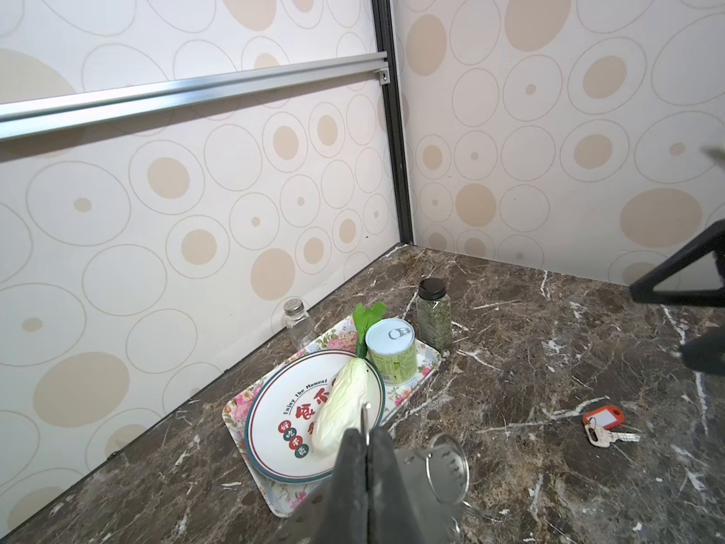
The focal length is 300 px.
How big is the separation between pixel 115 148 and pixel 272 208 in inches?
9.91

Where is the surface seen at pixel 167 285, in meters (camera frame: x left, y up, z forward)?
(0.320, -0.021, 0.501)

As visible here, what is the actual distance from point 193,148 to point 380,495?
1.814 ft

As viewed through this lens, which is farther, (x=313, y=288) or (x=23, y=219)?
(x=313, y=288)

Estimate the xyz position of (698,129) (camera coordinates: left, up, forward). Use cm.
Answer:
(-51.3, 20.3, 46.0)

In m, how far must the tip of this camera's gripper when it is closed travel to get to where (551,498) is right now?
0.330

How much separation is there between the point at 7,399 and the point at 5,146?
0.294m

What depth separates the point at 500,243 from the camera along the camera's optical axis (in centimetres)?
75.4

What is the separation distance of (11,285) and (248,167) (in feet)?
1.143

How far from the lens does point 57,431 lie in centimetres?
43.0

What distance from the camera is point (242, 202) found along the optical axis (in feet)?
1.852

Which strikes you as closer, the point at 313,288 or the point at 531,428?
the point at 531,428

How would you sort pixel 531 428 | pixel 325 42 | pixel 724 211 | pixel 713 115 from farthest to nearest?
pixel 325 42, pixel 724 211, pixel 713 115, pixel 531 428

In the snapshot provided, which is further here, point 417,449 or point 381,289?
point 381,289

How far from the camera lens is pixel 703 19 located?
16.24 inches

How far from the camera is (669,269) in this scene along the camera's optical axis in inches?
9.55

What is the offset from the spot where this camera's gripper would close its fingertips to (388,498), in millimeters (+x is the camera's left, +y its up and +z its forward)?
(-5, 4, -29)

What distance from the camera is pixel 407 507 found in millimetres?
65

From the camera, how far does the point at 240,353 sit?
61.6cm

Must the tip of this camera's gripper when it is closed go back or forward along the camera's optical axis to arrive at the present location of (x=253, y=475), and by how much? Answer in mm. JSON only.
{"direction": "forward", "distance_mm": 273}

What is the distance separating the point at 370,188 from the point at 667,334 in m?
0.629

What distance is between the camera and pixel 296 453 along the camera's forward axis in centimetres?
38.9

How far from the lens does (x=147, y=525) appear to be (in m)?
0.361

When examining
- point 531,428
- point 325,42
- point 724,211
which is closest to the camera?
point 531,428

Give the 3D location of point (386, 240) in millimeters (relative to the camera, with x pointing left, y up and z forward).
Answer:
(-69, 85, 887)

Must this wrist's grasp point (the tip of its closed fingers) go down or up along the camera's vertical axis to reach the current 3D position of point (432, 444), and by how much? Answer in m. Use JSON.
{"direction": "down", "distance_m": 0.146}

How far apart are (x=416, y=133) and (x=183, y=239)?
585 millimetres
